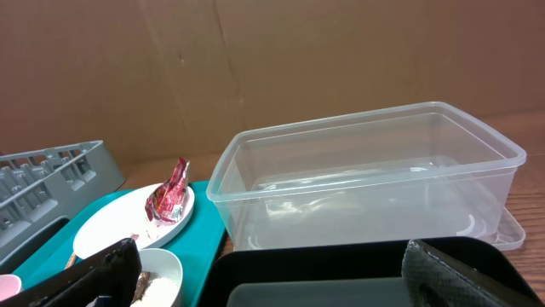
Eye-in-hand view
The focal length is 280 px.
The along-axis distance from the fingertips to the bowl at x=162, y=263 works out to 160 mm.
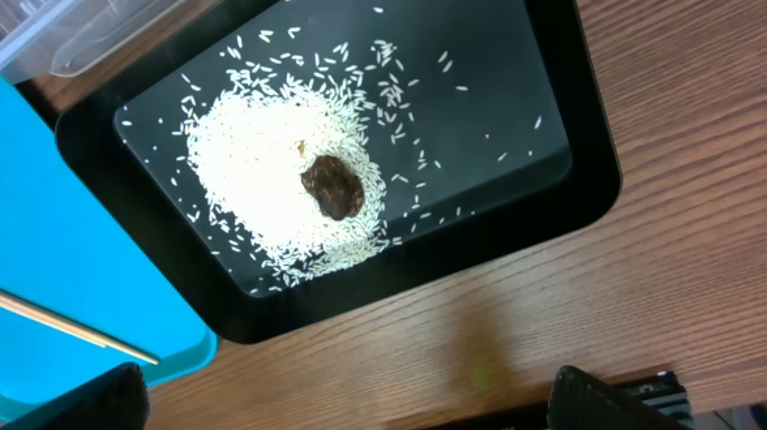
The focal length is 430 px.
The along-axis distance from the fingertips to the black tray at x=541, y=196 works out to 175 mm.
